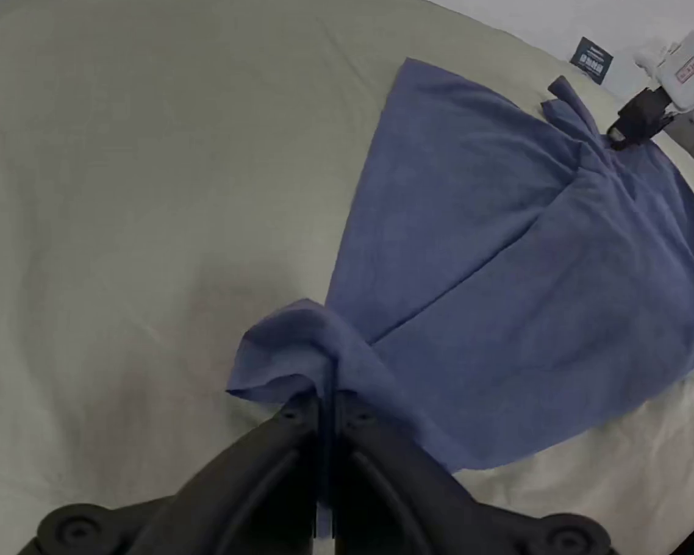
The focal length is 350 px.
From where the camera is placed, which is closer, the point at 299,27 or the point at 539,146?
the point at 539,146

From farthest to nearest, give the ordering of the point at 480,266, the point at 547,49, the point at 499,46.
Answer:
1. the point at 547,49
2. the point at 499,46
3. the point at 480,266

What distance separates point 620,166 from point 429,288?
0.345 metres

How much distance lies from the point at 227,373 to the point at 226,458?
0.063m

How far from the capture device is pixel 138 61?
0.230 metres

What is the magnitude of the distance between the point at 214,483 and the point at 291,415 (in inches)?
1.35

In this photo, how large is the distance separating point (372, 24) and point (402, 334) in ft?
1.554

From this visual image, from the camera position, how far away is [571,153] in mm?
297

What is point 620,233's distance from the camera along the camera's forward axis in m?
0.244

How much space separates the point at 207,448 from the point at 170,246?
0.095 meters

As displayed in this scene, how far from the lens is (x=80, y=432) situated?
3.93 inches

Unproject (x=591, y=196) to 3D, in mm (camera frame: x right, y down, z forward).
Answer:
(226, -70, 262)

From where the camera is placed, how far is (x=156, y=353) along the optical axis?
0.413 ft

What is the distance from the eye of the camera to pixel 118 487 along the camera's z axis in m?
0.096

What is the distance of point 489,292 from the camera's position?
0.191m

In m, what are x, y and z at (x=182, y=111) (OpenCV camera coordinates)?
(-0.115, -0.115, 0.205)

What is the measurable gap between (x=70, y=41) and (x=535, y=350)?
0.508 metres

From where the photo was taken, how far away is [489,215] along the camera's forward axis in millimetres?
224

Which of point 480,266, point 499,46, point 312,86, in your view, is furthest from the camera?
point 499,46

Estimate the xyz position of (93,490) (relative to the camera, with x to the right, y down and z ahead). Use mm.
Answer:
(-94, 83, 91)

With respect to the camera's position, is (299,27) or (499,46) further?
(499,46)

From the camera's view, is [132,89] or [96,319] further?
[132,89]

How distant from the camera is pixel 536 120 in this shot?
30.9 centimetres
